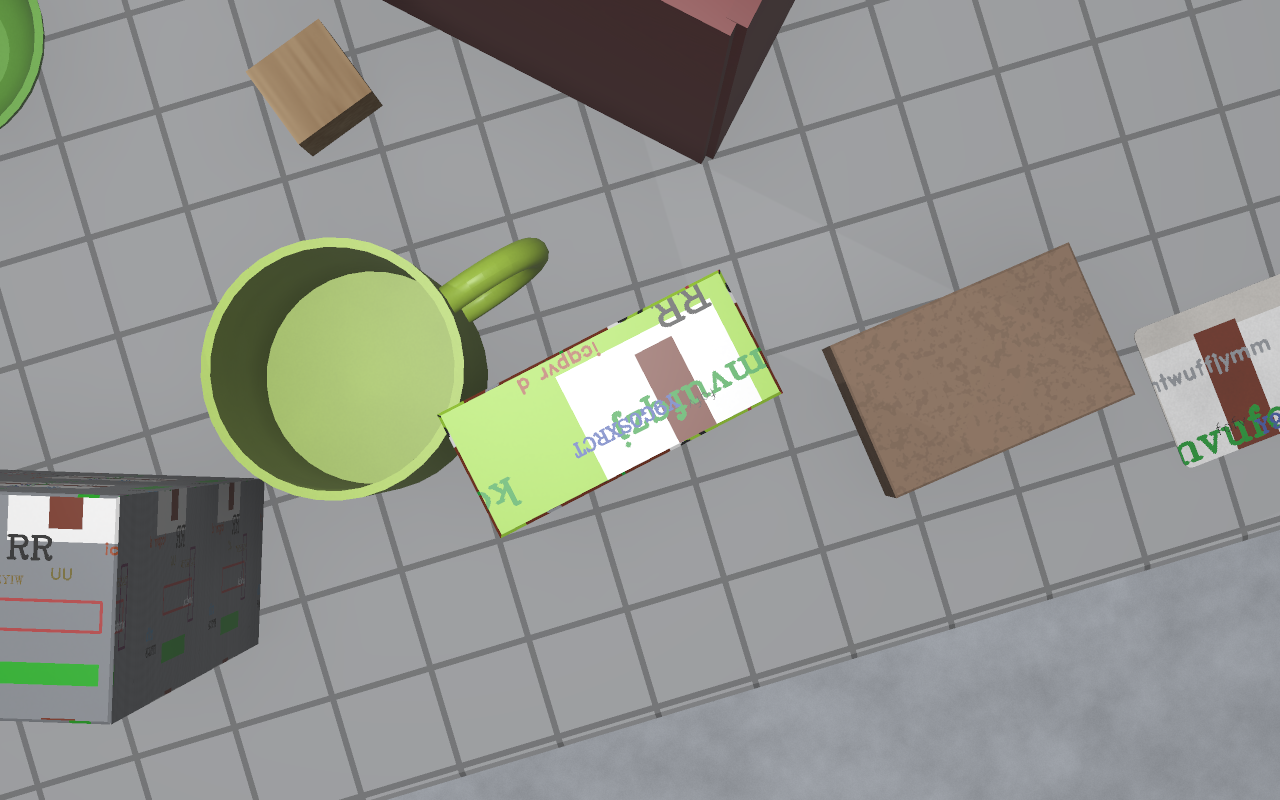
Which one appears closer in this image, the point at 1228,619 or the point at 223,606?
the point at 223,606

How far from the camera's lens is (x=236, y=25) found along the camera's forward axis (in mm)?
754

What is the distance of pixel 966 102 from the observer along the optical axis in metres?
0.753

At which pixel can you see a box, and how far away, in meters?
(610, 403), 0.559 meters

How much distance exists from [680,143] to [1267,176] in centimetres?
21.6

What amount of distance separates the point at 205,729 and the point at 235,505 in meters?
0.101

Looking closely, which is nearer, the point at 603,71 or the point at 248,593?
the point at 603,71

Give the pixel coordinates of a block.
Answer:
[314, 88]

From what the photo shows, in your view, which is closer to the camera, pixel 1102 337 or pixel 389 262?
pixel 389 262

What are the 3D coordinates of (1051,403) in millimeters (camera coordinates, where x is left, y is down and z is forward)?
(-143, 1, 717)

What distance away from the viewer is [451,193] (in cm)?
75.3

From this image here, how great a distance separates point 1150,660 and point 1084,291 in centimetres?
97.9

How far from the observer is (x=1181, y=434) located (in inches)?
29.54

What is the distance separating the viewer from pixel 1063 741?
1.631 m

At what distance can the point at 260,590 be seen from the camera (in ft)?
2.459

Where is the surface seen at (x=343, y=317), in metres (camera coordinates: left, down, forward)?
(0.107, -0.030, 0.748)

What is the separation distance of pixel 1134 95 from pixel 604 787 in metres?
0.994

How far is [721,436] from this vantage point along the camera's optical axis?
75.1cm

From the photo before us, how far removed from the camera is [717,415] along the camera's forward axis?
0.559 m
